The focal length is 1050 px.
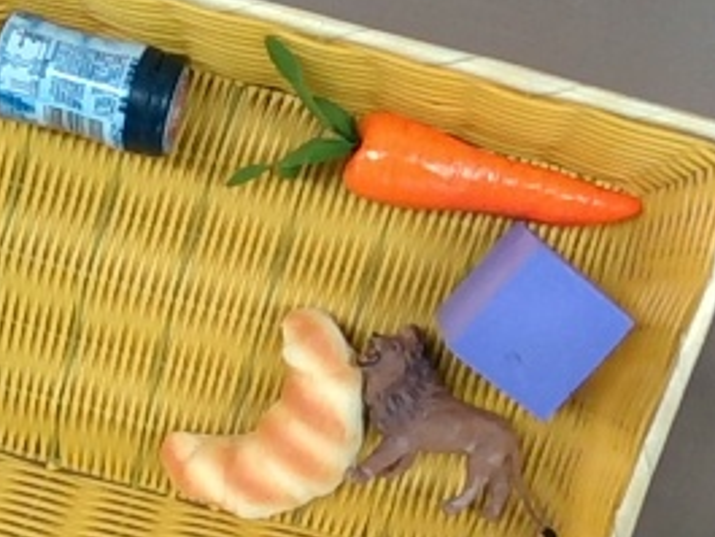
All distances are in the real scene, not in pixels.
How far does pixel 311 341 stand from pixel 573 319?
4.99 inches

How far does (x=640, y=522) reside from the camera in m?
0.543

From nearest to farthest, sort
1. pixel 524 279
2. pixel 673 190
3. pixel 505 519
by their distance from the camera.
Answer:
pixel 524 279
pixel 673 190
pixel 505 519

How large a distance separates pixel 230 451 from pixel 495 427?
0.431 ft

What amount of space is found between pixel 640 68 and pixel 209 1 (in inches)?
8.17

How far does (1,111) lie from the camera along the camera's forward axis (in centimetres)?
47.0

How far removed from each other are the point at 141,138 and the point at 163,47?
4.9 cm

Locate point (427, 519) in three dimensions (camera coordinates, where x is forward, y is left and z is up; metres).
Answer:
(0.543, -0.037, -0.132)

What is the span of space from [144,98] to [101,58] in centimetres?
2.5

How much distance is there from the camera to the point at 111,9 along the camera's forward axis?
1.514 feet

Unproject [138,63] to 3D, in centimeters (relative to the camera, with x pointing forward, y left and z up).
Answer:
(46.1, 9.4, 8.8)

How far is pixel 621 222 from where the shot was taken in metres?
0.503

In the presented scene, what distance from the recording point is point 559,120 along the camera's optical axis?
45.9 cm

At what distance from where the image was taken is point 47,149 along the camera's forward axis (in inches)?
20.23

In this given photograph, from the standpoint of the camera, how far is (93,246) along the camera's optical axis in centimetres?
52.3

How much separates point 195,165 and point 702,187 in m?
0.240

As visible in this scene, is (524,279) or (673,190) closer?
(524,279)

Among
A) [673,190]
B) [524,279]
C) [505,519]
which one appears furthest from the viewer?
[505,519]

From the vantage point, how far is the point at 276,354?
1.743 ft

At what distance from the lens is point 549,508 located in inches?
20.83

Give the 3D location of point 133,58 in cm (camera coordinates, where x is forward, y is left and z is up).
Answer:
(46.2, 9.7, 9.1)
